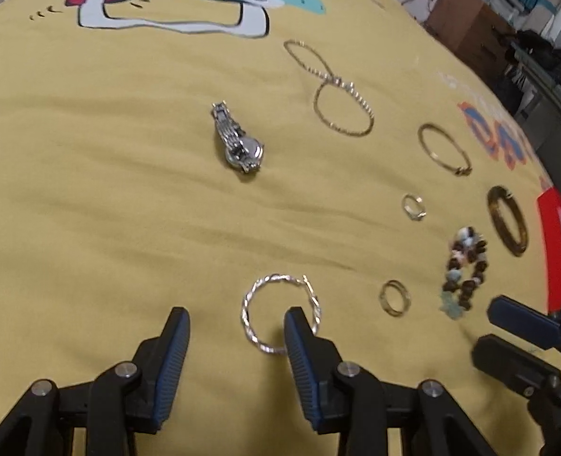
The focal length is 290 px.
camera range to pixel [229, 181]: 0.158 meters
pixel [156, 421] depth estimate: 0.059 meters
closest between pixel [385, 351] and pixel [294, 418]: Pixel [294, 418]
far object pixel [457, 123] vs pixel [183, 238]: Pixel [457, 123]
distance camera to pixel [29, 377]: 0.080 meters
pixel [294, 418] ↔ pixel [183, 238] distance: 0.100 meters
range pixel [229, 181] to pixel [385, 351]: 0.125 meters
